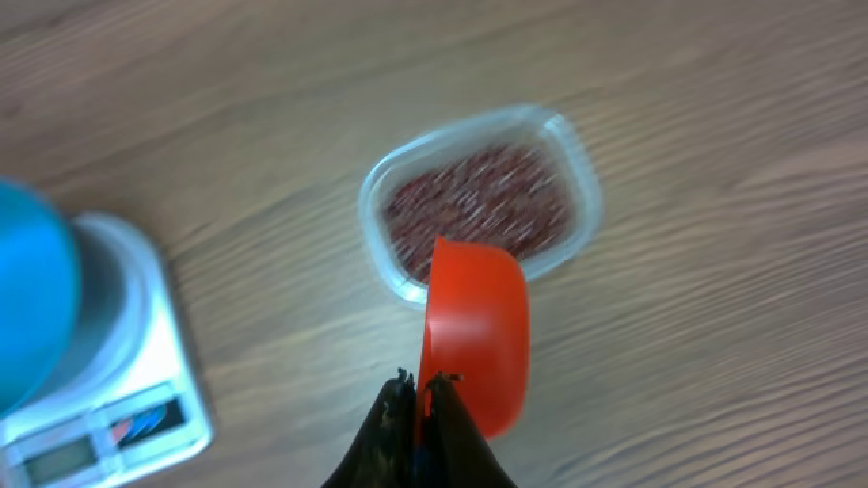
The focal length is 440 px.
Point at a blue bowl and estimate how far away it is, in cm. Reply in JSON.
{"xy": [41, 269], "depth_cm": 34.1}
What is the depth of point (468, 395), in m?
0.108
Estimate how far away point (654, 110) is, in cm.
38.3
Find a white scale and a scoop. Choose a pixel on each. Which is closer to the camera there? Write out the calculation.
White scale: pixel (113, 424), depth ≈ 34.4 cm
Scoop: pixel (478, 313), depth ≈ 11.3 cm
Depths: 11.3 < 34.4
Closer to the camera: scoop
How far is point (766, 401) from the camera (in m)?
0.342
